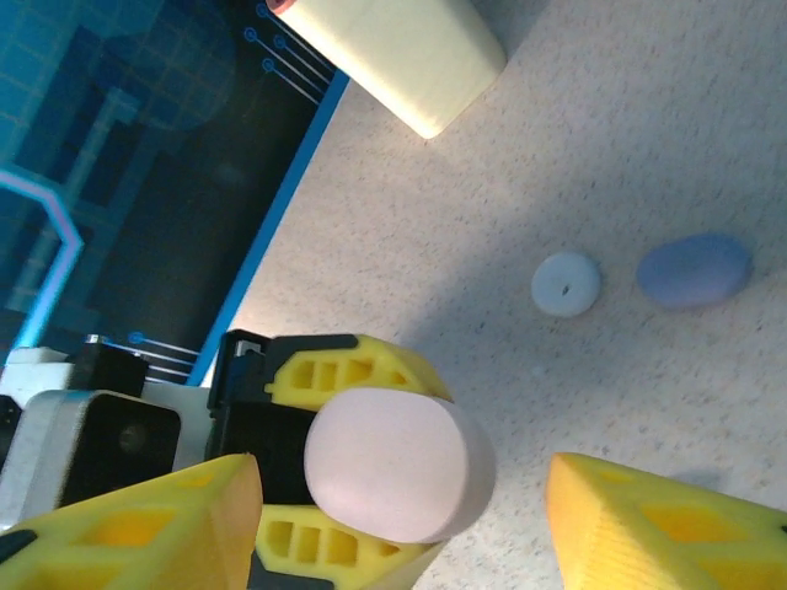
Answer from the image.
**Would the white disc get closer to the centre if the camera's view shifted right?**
Yes.

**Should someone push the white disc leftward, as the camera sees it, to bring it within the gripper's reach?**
Yes.

